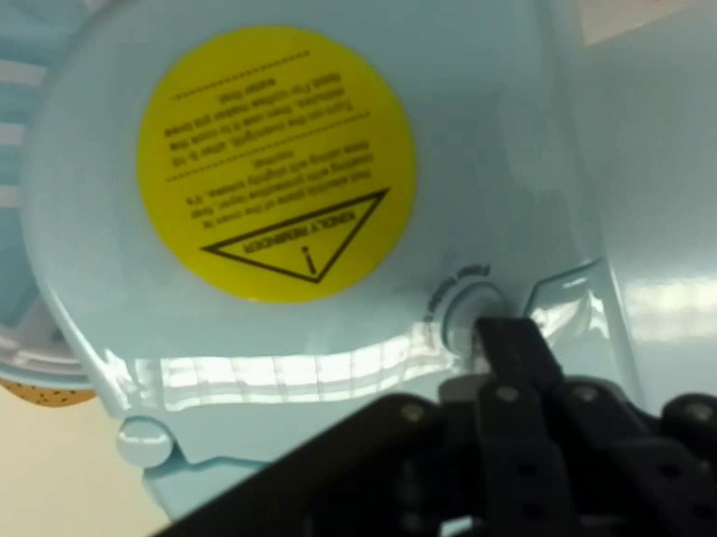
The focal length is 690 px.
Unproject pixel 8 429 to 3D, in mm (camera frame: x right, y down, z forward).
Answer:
(-216, 100, 429)

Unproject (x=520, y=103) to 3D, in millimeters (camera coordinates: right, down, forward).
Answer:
(37, -38, 158)

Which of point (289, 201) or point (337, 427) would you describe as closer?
point (337, 427)

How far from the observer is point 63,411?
1.394ft

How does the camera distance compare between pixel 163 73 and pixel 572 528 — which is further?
pixel 163 73

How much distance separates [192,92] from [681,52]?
0.11 metres

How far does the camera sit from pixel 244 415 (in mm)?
180

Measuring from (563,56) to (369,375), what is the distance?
9.1cm

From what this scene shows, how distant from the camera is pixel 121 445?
0.18 m

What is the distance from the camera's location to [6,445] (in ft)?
1.42

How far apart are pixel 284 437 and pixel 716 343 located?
4.79 inches

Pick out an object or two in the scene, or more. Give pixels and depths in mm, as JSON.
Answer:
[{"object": "round blue button", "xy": [463, 315], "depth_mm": 170}]

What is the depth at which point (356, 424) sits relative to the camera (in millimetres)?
117

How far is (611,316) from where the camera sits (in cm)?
18.1

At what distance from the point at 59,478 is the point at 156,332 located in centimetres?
32.9

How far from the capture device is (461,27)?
0.15 m

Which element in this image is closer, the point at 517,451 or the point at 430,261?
the point at 517,451

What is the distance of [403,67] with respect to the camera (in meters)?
0.15
